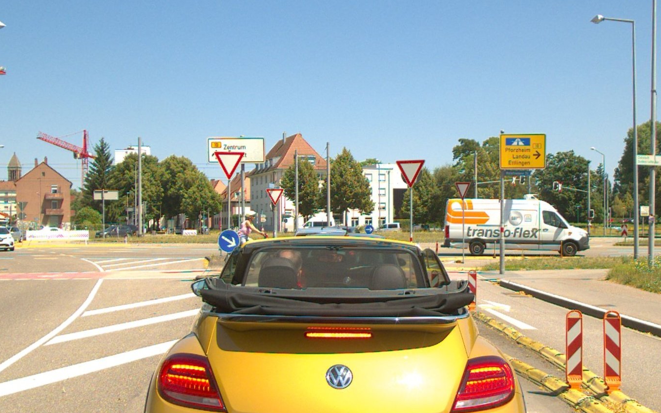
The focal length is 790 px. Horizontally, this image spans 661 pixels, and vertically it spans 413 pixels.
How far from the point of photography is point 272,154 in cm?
2581

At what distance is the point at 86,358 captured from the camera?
936 centimetres

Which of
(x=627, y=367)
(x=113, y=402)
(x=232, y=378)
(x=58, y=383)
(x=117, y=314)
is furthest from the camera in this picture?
(x=117, y=314)

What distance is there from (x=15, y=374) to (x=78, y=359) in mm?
788

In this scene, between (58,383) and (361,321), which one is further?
(58,383)

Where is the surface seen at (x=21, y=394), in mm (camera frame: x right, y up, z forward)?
(-2884, -1671, 7353)

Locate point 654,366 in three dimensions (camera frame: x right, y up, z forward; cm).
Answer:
(368, -173, 884)

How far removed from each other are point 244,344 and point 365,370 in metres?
0.54

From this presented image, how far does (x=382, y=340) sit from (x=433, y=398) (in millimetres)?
341

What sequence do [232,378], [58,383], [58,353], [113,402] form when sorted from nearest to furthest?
[232,378]
[113,402]
[58,383]
[58,353]

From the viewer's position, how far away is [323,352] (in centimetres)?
337

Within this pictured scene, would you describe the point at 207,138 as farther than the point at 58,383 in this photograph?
Yes

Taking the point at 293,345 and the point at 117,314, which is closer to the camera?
the point at 293,345

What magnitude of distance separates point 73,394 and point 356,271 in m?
3.86

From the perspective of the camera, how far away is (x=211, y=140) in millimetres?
25357

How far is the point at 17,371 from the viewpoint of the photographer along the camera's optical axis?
858 cm

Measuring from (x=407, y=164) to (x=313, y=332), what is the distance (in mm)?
18368

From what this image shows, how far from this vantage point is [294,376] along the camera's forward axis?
3277 millimetres

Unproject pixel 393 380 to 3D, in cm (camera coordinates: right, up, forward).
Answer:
(26, -69, 328)

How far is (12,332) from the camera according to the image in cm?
1198

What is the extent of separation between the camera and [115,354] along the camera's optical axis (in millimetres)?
9460

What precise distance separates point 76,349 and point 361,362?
754 centimetres

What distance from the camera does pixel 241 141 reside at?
83.7ft
